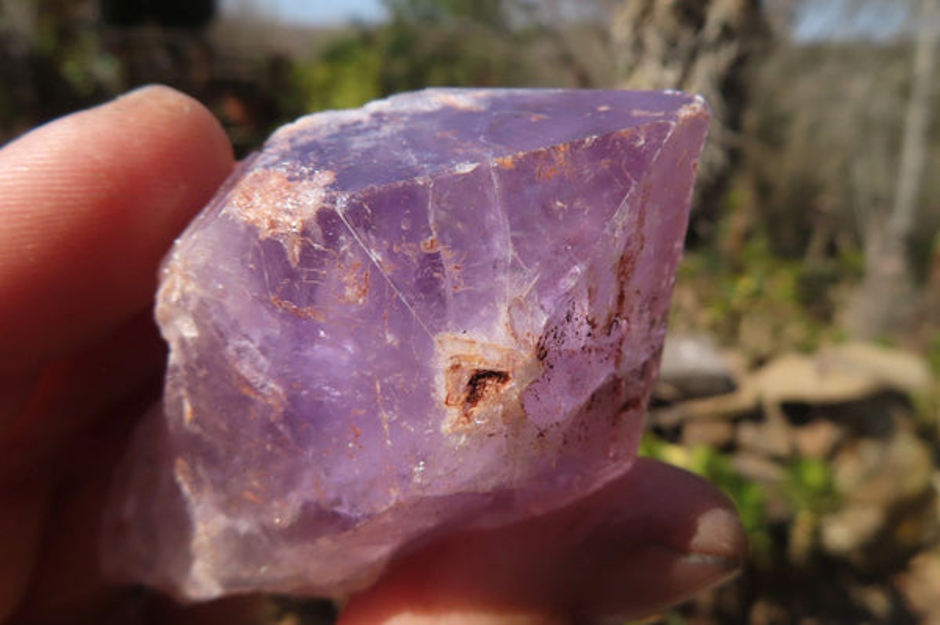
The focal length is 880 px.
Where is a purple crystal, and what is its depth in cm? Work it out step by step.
Pixel: (406, 334)
Edges: (110, 564), (702, 104)
Size in pixels = √((702 − 110)² + (564 − 104)²) = 750 px
Physical size ≈ 6.0 cm
Distance = focal length × physical size / size in pixels = 880 × 6.0 / 750 = 7.0 cm
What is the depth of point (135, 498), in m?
0.09
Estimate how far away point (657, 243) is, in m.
0.07
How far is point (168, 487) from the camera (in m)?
0.09
